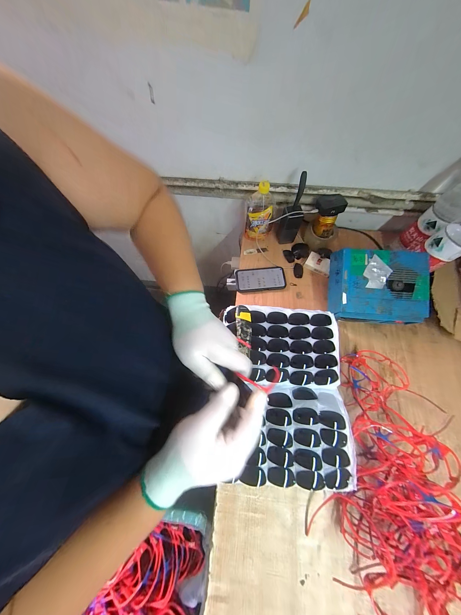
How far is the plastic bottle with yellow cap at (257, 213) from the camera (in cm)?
64.0
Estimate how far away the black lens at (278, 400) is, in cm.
45.6
